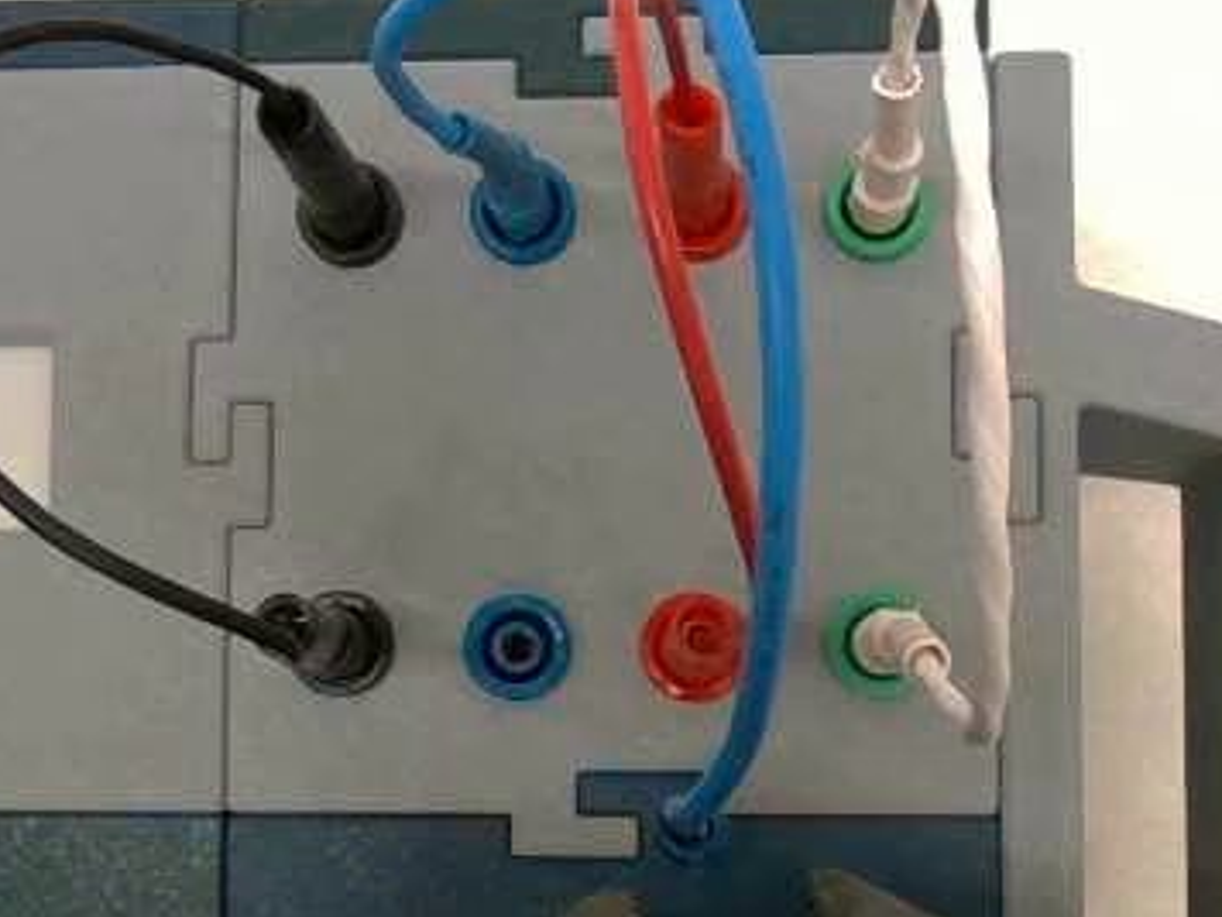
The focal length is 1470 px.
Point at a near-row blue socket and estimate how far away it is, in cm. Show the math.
Position in the image: (516, 643)
Edges: (461, 647), (571, 647)
Size in the image = 571 - 461 = 110 px
Actual size ≈ 1.4 cm
Distance = focal length × actual size / size in the image = 1470 × 1.4 / 110 = 18.7 cm
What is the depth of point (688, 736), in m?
0.187
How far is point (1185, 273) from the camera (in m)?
0.269
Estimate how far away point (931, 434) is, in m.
0.189
